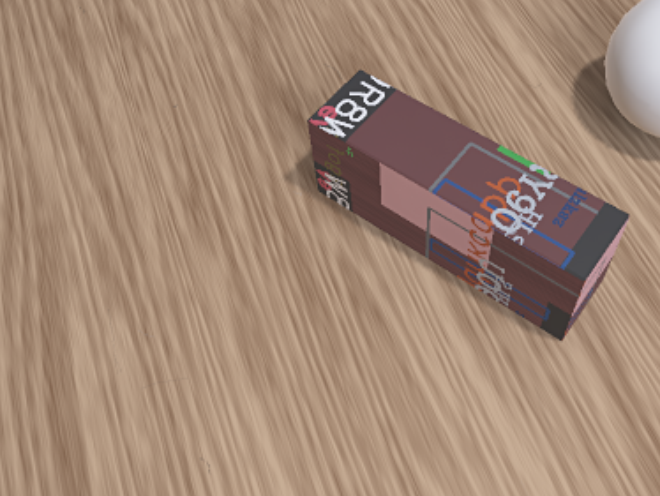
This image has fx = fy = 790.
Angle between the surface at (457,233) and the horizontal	90°
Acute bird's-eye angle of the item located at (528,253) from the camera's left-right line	39°
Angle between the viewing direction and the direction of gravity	32°
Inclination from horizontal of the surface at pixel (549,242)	0°
